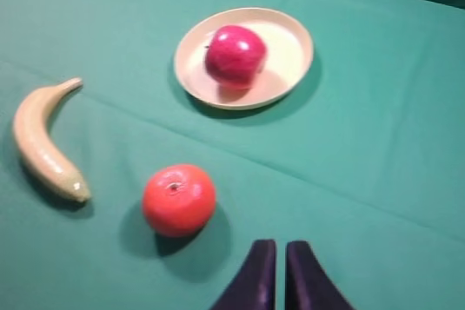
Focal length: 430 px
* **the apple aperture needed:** 6.9 cm.
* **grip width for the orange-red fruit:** 7.1 cm.
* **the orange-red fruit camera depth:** 41.7 cm.
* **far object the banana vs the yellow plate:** The yellow plate.
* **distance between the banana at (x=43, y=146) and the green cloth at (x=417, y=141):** 43.5 cm.
